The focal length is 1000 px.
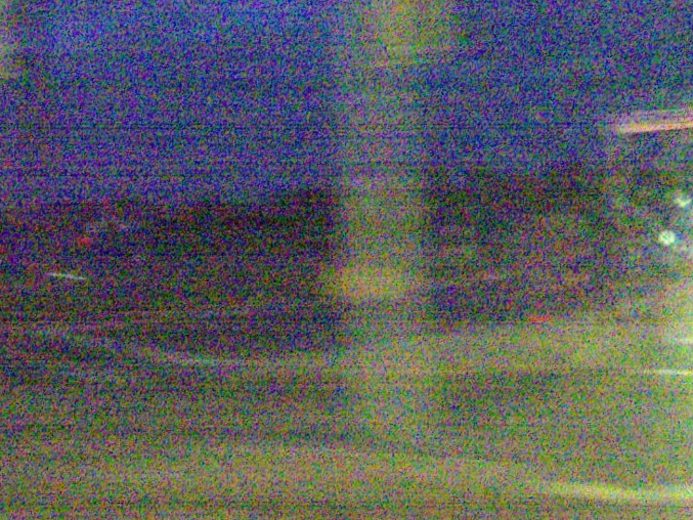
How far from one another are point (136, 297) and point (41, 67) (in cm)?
448

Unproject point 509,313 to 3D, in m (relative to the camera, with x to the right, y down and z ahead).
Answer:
(2.51, 0.80, 15.89)

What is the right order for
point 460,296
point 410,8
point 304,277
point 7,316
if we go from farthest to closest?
point 304,277 → point 460,296 → point 7,316 → point 410,8

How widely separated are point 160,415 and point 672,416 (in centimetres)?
373

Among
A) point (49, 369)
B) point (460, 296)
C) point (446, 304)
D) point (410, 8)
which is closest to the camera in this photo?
point (410, 8)

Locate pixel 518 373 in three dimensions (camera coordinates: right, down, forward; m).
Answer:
(1.54, 0.98, 9.21)

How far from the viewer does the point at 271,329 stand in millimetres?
14192

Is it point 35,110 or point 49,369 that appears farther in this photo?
point 35,110

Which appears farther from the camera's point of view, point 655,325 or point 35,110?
point 35,110

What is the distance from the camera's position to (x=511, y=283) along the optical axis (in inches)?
908

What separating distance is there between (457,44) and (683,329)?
793 centimetres

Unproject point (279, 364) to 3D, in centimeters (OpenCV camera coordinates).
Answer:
(-63, 94, 932)

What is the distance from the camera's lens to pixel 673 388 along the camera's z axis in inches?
339

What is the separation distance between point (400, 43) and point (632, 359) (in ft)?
16.6

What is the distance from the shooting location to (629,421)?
7175mm

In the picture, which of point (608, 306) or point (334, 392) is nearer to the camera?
point (334, 392)

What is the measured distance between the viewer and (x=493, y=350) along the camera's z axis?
390 inches

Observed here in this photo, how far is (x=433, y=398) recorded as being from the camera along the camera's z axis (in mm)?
7981

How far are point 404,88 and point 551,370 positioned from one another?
382 centimetres

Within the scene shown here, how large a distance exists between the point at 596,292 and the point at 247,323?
8.12 meters

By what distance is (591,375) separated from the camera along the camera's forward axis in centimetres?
907

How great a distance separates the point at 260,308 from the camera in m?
17.5

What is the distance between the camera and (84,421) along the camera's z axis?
24.2 feet
